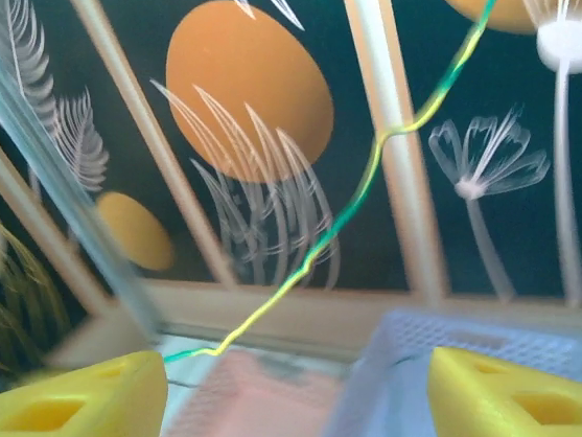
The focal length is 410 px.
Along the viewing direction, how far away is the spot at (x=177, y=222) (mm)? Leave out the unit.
696

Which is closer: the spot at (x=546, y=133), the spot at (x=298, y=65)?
spot at (x=546, y=133)

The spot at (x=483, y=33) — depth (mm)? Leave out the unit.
361

